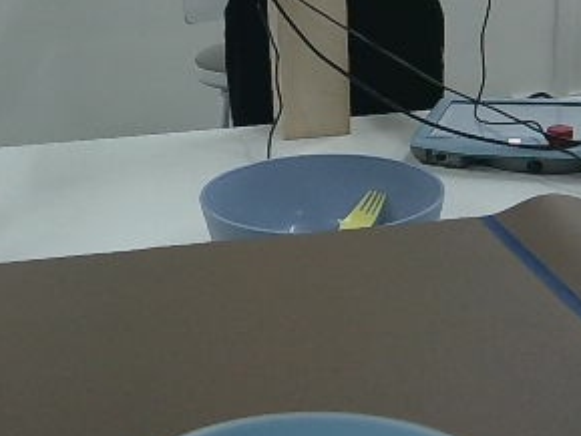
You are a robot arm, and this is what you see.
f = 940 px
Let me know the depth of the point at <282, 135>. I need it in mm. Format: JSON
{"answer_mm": 1243}
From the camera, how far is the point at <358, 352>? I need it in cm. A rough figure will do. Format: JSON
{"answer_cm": 50}
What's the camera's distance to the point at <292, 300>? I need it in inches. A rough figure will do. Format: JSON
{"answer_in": 22}
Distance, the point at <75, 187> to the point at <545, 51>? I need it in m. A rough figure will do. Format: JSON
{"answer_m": 1.87}
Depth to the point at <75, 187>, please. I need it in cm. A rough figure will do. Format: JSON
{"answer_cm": 108}
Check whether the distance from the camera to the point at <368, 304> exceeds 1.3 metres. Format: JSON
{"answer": false}
